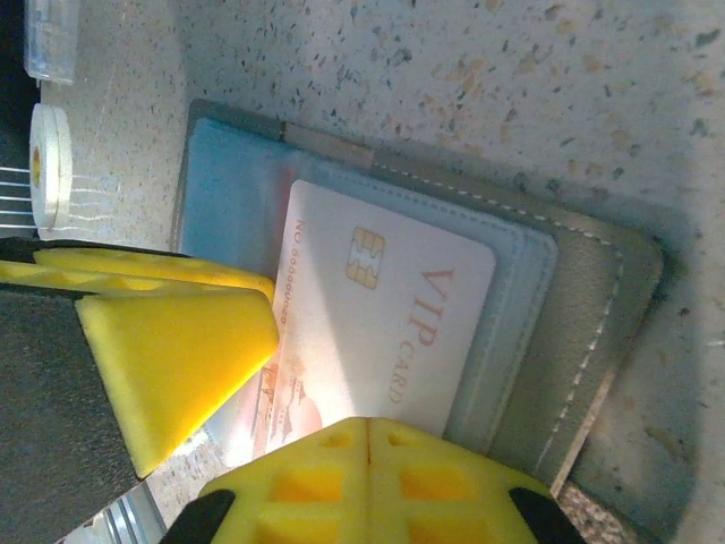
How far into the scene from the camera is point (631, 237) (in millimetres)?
65

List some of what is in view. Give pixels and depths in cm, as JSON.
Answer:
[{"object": "grey card holder", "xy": [589, 329], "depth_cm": 6.9}, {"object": "whitish credit card", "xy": [385, 329], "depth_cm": 9.1}]

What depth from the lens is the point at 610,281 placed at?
0.067 metres

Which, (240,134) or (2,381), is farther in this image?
(240,134)

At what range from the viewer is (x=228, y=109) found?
0.515 feet

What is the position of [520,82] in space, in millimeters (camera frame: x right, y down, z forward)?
(27, -34, 77)

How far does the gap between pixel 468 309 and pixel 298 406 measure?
56 mm

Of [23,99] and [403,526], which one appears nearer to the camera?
[403,526]

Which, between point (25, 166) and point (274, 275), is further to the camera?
point (25, 166)

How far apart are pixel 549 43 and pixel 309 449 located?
79mm

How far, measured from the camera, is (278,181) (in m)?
0.123

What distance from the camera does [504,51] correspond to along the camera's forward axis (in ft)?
0.259

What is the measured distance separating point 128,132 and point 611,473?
272mm

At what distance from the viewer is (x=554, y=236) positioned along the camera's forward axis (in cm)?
7.3

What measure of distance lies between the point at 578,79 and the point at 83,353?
9.4cm

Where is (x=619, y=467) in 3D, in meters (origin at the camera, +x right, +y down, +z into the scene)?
(0.039, 0.029, 0.067)

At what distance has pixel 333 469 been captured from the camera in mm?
70

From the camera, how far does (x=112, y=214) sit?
277 millimetres
